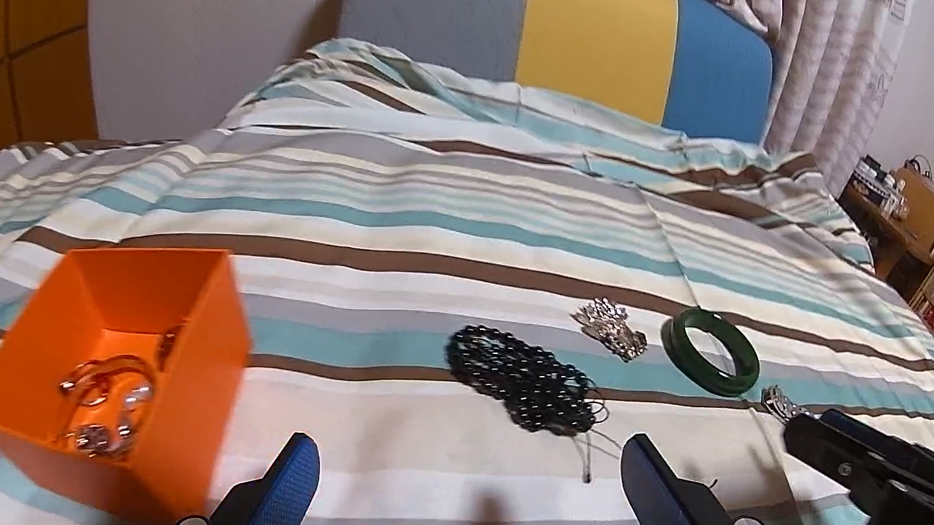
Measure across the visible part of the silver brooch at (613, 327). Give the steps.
Real span ≈ 4.7 cm
Edge pixels: (582, 306), (646, 349)
Span in the image = sqrt((646 - 582)^2 + (349 - 306)^2) = 77 px
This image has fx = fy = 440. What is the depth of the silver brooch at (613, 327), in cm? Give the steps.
Depth = focal length * real span / span in the image = 440 * 4.7 / 77 = 26.9 cm
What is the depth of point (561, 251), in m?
0.308
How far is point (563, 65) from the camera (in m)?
0.802
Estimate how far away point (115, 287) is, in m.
0.158
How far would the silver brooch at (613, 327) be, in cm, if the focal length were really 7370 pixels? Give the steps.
Depth = focal length * real span / span in the image = 7370 * 4.7 / 77 = 449.9 cm
